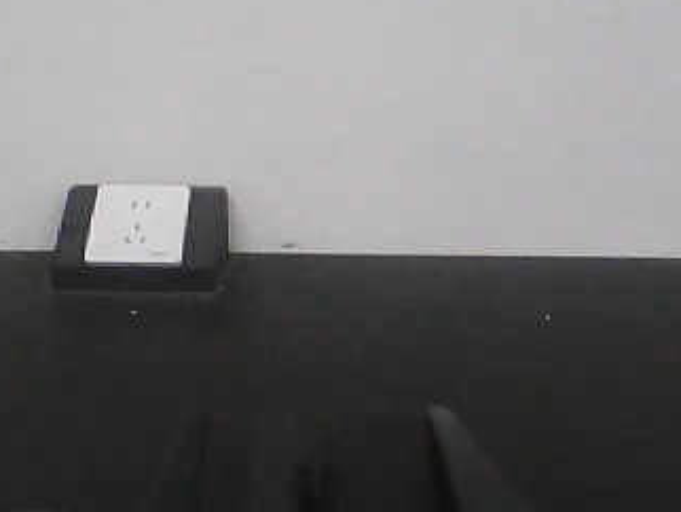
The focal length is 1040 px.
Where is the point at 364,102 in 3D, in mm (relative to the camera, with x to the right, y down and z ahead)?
(22, -134, 905)

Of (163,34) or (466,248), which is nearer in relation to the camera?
(163,34)

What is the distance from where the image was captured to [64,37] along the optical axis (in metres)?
0.886

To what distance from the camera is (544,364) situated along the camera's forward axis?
2.543ft

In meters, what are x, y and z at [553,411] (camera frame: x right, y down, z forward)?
(0.144, 0.105, 0.714)

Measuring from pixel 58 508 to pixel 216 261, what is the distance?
1.041 feet

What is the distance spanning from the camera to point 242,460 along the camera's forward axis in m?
0.104

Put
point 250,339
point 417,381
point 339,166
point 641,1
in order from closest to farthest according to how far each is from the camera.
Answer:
1. point 417,381
2. point 250,339
3. point 641,1
4. point 339,166

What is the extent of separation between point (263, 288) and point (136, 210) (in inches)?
5.32

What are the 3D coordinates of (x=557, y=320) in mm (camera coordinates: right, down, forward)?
(173, 52, 839)

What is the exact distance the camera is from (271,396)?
0.728m

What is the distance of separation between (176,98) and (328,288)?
8.45 inches

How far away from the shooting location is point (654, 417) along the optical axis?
27.95 inches

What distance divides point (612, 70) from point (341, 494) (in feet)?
2.766

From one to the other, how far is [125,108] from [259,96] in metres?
0.119

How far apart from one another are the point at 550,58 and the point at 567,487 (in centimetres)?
39.8

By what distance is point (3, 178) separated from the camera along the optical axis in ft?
3.083

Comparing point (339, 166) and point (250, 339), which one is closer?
point (250, 339)

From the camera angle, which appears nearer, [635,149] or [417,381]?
[417,381]

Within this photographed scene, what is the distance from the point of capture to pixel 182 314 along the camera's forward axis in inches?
33.40

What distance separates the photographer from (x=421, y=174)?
36.62 inches

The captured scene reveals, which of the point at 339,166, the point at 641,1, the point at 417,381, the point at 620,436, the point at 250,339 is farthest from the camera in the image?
the point at 339,166

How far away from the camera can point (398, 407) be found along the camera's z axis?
2.352 feet
